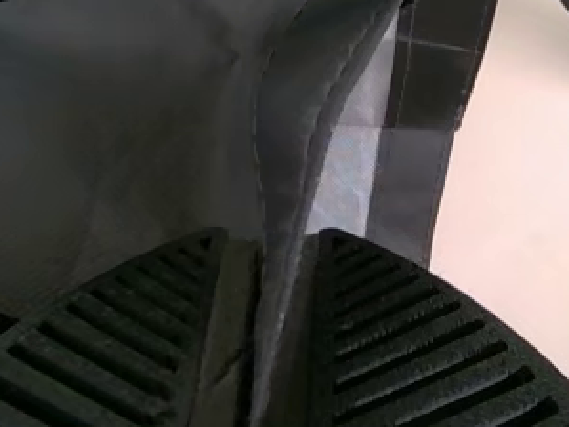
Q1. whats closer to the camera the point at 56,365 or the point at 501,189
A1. The point at 56,365

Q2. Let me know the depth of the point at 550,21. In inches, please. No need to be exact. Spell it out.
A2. Twenty-one inches

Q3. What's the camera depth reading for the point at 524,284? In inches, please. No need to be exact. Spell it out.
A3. Seventeen inches

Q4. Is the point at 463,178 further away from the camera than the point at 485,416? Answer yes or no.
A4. Yes

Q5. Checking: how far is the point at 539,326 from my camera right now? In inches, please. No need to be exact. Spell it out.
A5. Seventeen inches

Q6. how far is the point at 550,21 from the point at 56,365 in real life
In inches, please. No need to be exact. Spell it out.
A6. Twenty inches

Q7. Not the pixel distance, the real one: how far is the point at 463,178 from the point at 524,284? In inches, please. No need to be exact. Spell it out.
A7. Three inches

